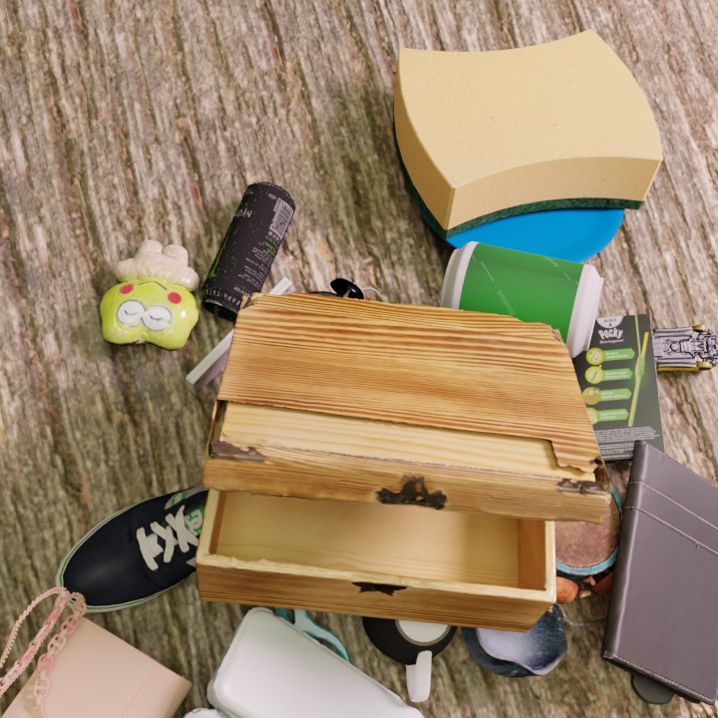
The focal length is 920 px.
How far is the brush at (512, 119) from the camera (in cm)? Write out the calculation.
Edge pixels: (398, 146), (651, 108)
Physical size parallel to the image plane ~ 26.4 cm
Size in pixels = sqrt((651 - 398)**2 + (146 - 108)**2) = 256 px
Distance from the camera = focal length * physical size / size in pixels = 920 * 26.4 / 256 = 94.9 cm
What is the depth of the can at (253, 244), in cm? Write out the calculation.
Edge pixels: (278, 185), (218, 317)
Physical size parallel to the image plane ~ 14.2 cm
Size in pixels = sqrt((278 - 218)**2 + (317 - 185)**2) = 145 px
Distance from the camera = focal length * physical size / size in pixels = 920 * 14.2 / 145 = 90.1 cm
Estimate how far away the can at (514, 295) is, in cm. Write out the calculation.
Edge pixels: (444, 276), (596, 314)
Physical size parallel to the image plane ~ 14.7 cm
Size in pixels = sqrt((596 - 444)**2 + (314 - 276)**2) = 157 px
Distance from the camera = focal length * physical size / size in pixels = 920 * 14.7 / 157 = 86.1 cm
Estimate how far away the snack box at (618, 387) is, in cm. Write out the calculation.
Edge pixels: (609, 316), (626, 460)
Physical size parallel to the image plane ~ 14.8 cm
Size in pixels = sqrt((626 - 609)**2 + (460 - 316)**2) = 145 px
Distance from the camera = focal length * physical size / size in pixels = 920 * 14.8 / 145 = 93.9 cm
